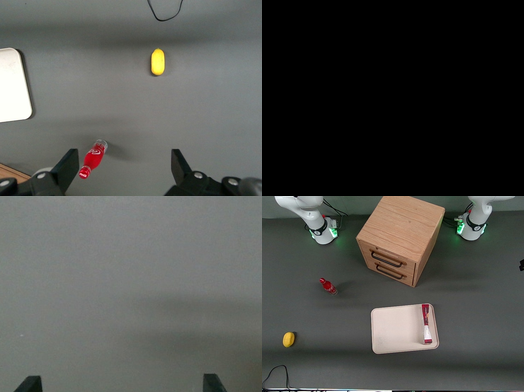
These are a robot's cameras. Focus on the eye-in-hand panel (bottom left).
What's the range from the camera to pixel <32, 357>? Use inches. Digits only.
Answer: 24.0
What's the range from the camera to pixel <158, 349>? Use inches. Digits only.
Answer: 23.0
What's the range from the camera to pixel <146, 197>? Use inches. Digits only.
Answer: 19.9
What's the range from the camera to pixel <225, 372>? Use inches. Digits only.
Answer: 23.1
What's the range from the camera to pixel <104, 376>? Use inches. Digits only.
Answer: 24.0
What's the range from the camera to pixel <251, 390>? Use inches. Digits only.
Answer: 23.4
